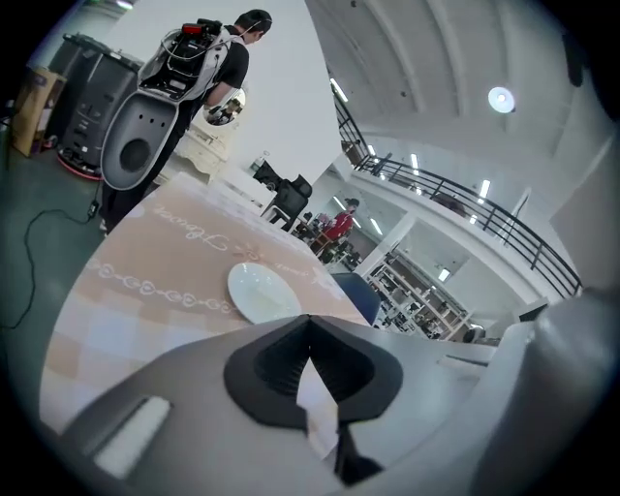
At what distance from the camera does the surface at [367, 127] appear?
Approximately 445.9 cm
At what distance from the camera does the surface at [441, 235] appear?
Approximately 237.5 cm
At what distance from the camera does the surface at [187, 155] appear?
Approximately 101.9 cm
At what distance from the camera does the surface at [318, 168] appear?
Approximately 216.7 cm
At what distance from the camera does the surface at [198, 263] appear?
Approximately 18.5 cm
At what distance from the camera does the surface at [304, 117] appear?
Approximately 160.3 cm
